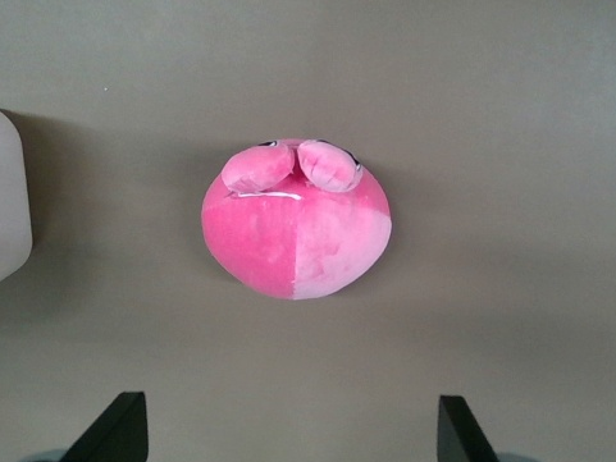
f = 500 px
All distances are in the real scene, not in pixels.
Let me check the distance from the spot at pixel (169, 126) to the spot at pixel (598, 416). It's about 25.0 inches.
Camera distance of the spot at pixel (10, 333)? The camera is 24.9 inches from the spot at pixel (10, 333).
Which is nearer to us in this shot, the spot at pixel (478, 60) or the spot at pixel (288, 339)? Should be the spot at pixel (478, 60).
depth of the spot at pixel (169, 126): Its depth is about 21.8 inches.
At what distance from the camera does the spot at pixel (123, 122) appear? It's roughly 21.9 inches from the lens.
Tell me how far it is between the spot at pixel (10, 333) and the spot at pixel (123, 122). About 12.2 inches, straight-line.
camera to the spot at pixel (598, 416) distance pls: 24.2 inches.
